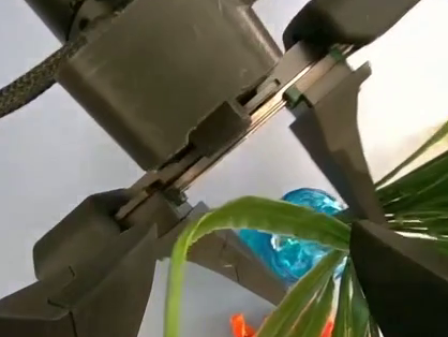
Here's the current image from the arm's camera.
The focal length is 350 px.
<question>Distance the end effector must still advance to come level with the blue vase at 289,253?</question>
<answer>Something like 10.0 centimeters.</answer>
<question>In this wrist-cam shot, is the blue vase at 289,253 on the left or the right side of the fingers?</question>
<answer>From what I can see, right.</answer>
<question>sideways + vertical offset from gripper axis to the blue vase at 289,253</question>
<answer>It's 2.8 centimeters to the right and 7.0 centimeters down.</answer>
